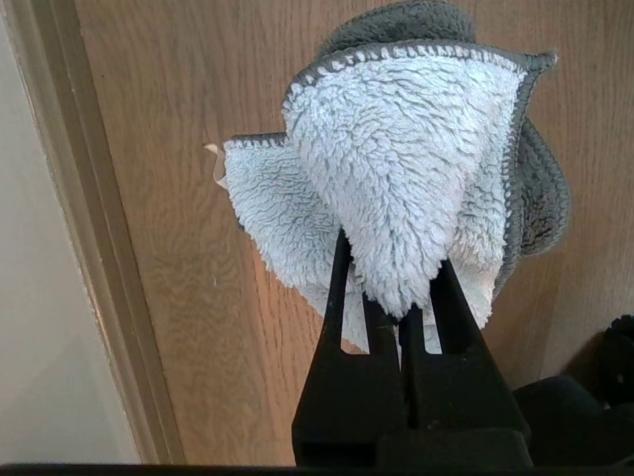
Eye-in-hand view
1. How far apart are pixel (606, 35) and pixel (608, 46) in real space, point to point? Answer in m. Format: JSON
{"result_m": 0.011}
2. Is pixel (514, 336) nearer to the point the photo was taken from than pixel (574, 133)? Format: JSON
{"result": false}
3. What distance separates pixel (606, 35) from the camera? Answer in m. Format: JSON
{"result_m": 0.383}
4. Find the distance between pixel (24, 172) and the camera. Answer in m. Format: JSON
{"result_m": 0.388}
5. Quick one: pixel (608, 46) nearer the lens than pixel (78, 272)? Format: JSON
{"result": true}
6. depth from camera for pixel (603, 264)
Answer in m. Format: JSON
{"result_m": 0.476}
7. Between pixel (24, 172) and pixel (574, 133), what's the distance? Answer in m. Format: JSON
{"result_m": 0.519}
